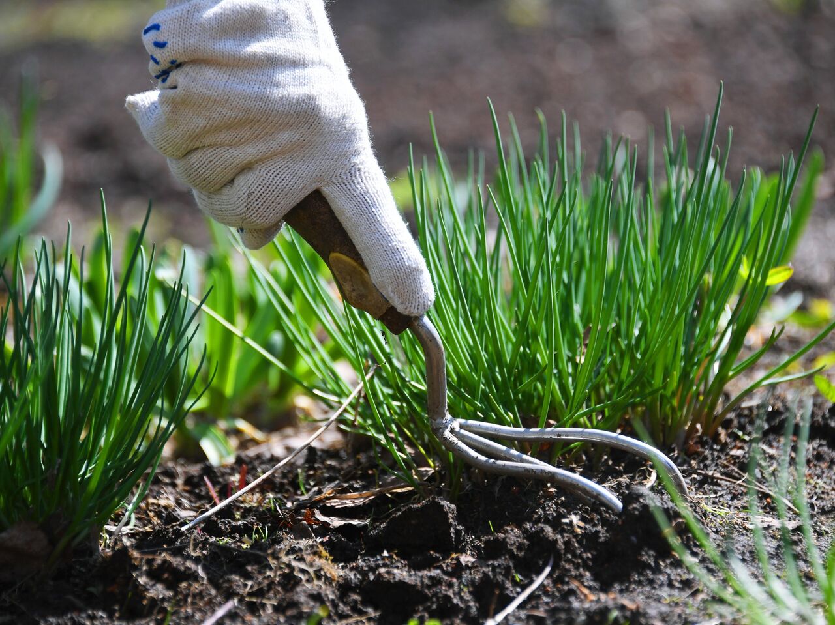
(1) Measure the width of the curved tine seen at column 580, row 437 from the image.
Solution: approximately 0.007 meters
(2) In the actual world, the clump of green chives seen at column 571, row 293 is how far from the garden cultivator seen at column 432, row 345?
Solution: approximately 0.111 meters
